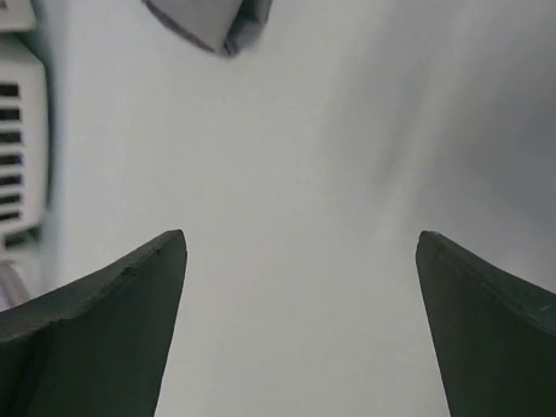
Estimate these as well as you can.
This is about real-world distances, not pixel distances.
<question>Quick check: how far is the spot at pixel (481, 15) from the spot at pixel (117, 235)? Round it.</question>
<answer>34 centimetres</answer>
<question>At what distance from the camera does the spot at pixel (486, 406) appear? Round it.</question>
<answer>10 centimetres</answer>
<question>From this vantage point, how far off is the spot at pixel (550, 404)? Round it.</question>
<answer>7 centimetres</answer>
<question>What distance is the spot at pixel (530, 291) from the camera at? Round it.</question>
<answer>9 centimetres</answer>
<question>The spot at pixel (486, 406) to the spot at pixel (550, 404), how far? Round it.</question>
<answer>3 centimetres</answer>
